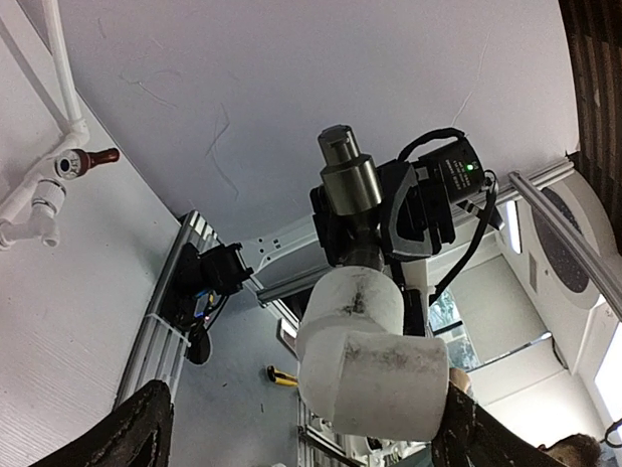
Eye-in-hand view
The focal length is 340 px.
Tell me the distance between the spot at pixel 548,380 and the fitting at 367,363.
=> about 520.4 centimeters
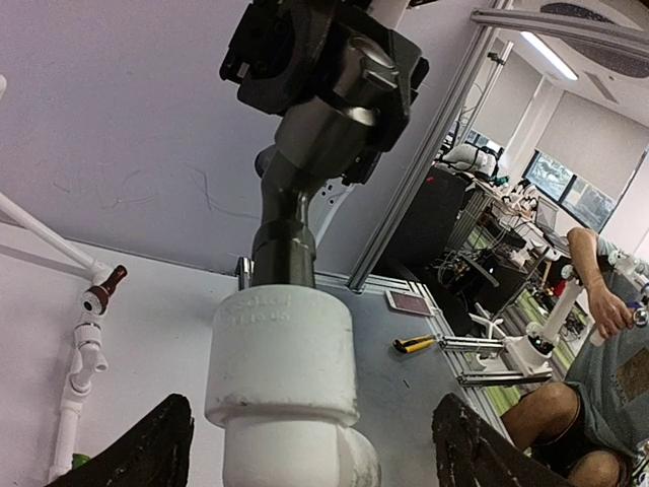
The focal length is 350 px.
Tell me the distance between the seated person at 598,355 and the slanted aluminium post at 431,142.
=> about 78.3 centimeters
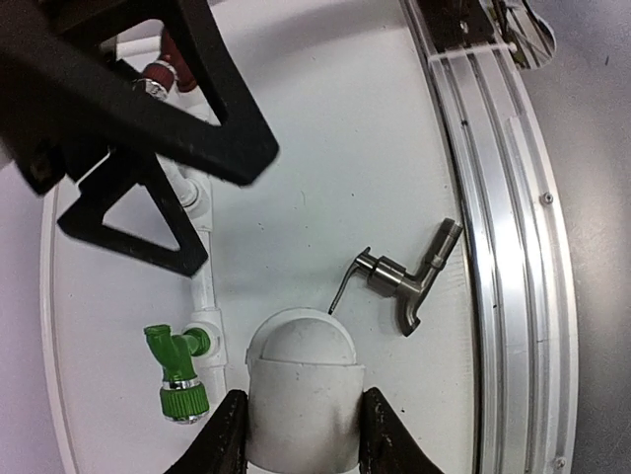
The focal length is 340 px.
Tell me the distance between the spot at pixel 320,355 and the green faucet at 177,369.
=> about 19.2 centimeters
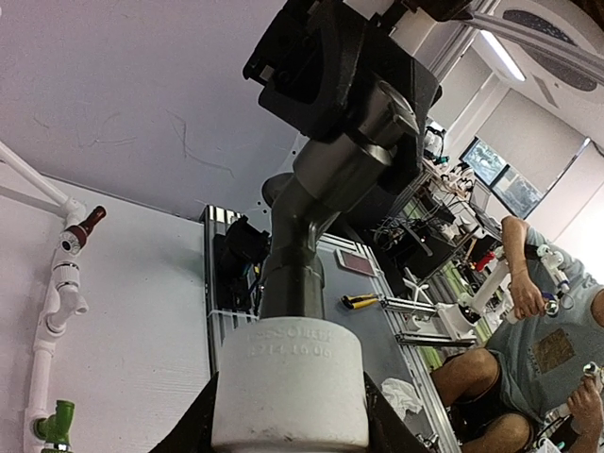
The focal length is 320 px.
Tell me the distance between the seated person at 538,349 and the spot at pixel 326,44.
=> about 109.5 centimeters
